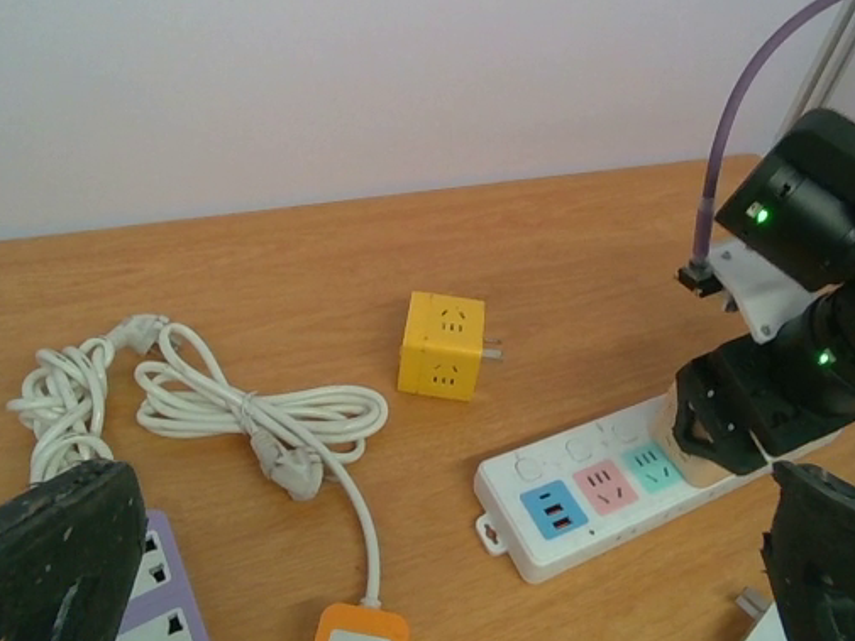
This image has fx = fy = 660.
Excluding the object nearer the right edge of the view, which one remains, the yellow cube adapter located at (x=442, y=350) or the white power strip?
the yellow cube adapter

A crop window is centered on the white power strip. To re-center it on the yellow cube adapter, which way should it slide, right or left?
left

